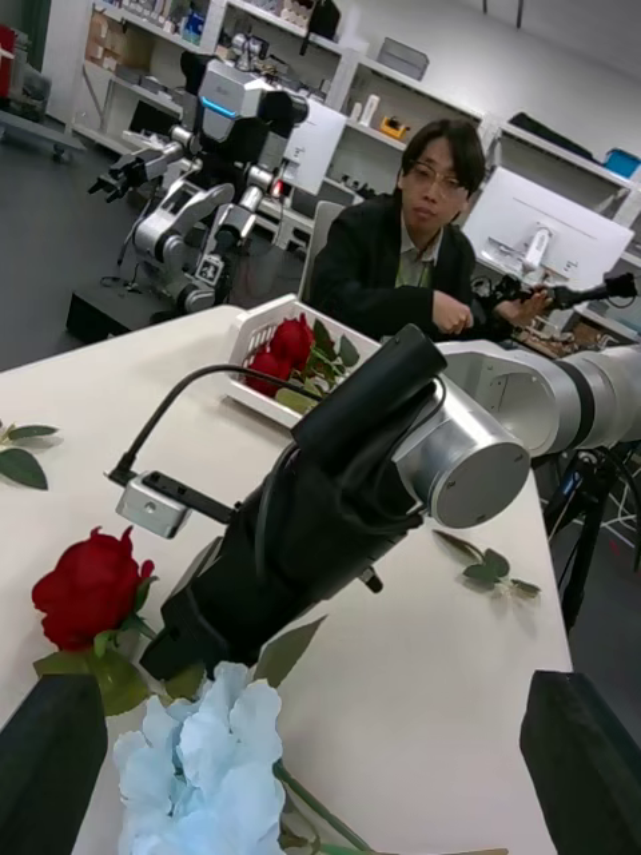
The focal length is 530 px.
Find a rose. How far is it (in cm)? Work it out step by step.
Pixel: (99, 583)
Edge pixels: (65, 550), (119, 625)
Size in pixels = sqrt((119 - 65)**2 + (625 - 550)**2) = 92 px
Actual size ~ 6.4 cm
Distance from the camera = focal length * actual size / size in pixels = 530 * 6.4 / 92 = 36.9 cm
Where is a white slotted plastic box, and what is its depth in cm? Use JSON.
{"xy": [253, 330], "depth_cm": 78.9}
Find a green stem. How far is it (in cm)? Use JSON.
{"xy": [357, 844], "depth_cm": 33.5}
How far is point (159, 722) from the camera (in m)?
0.265
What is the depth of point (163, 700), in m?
0.353
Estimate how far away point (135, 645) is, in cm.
38.5
